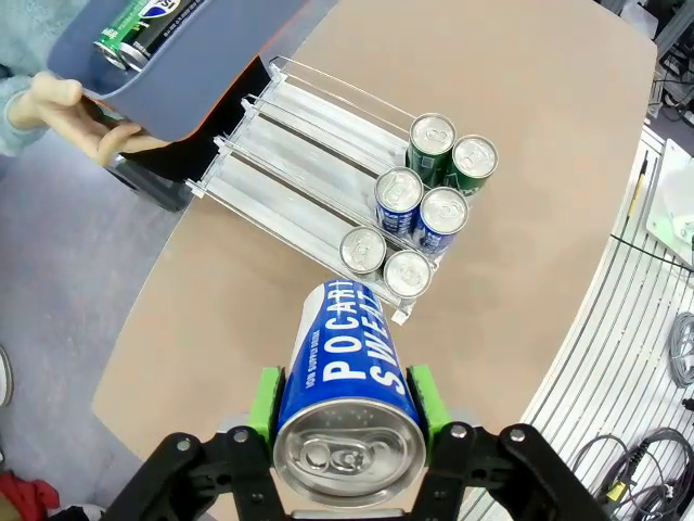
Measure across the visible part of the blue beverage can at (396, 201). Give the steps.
Real size ≈ 4.6 cm
Endpoints: (376, 201), (420, 201)
Size in pixels = 420 - 376 = 44 px
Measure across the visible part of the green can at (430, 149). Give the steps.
Real size ≈ 4.6 cm
Endpoints: (408, 144), (448, 154)
Size in pixels = √((448 - 408)² + (154 - 144)²) = 41 px
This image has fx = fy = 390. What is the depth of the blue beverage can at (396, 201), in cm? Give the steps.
Distance = focal length × real size / size in pixels = 390 × 4.6 / 44 = 40.8 cm
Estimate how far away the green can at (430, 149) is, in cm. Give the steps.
Distance = focal length × real size / size in pixels = 390 × 4.6 / 41 = 43.8 cm
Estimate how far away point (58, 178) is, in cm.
166.4
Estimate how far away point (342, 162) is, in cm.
55.9
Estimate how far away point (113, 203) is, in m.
1.596
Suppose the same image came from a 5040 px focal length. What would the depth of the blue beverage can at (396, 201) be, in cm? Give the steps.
Distance = focal length × real size / size in pixels = 5040 × 4.6 / 44 = 526.9 cm
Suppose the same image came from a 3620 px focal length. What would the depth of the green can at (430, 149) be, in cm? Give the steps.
Distance = focal length × real size / size in pixels = 3620 × 4.6 / 41 = 406.1 cm
